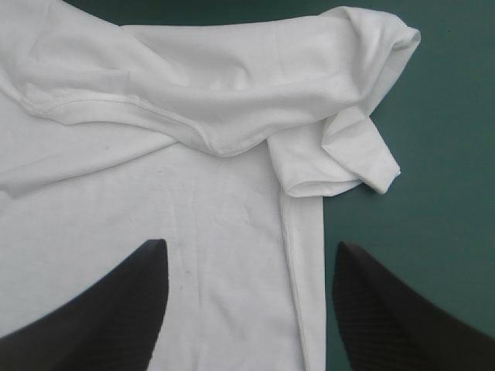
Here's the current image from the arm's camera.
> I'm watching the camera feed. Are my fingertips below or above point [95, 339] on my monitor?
The fingertips appear above point [95, 339] in the shot.
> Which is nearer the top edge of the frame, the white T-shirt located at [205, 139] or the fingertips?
The white T-shirt located at [205, 139] is closer to the top edge than the fingertips.
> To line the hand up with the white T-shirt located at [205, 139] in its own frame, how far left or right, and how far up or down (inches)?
Shift 1.5 in to the left and 0.9 in down.
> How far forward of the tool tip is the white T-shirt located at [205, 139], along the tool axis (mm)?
Roughly 220 mm.
